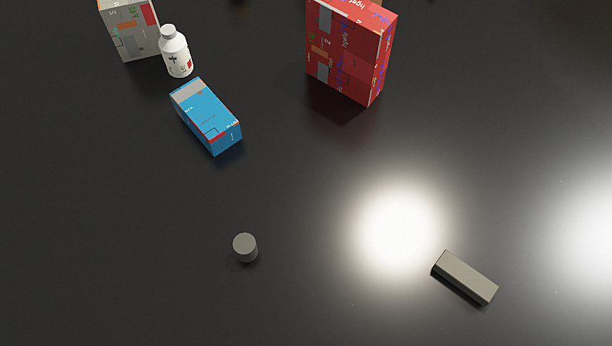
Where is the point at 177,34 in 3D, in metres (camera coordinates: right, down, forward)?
(-0.258, -0.280, 1.057)

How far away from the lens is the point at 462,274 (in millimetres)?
902

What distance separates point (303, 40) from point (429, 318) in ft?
2.15

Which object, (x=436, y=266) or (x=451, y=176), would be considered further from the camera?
(x=451, y=176)

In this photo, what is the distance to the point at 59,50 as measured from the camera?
1.17m

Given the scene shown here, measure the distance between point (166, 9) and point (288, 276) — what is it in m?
0.70

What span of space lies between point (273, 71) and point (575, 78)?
65.0 centimetres

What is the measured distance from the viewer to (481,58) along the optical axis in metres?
1.16

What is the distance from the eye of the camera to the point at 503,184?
101.3 centimetres

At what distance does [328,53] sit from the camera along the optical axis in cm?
103.5

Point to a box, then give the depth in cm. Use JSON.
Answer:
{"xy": [206, 116], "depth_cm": 101.0}

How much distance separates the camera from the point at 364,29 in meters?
0.92

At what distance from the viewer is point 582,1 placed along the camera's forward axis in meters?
1.24

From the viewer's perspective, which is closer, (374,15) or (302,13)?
(374,15)

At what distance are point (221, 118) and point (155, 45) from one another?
0.883 feet

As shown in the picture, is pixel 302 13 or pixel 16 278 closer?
pixel 16 278

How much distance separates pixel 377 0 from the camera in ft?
3.74

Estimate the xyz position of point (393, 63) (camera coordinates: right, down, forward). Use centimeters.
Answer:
(19.2, -24.1, 115.1)
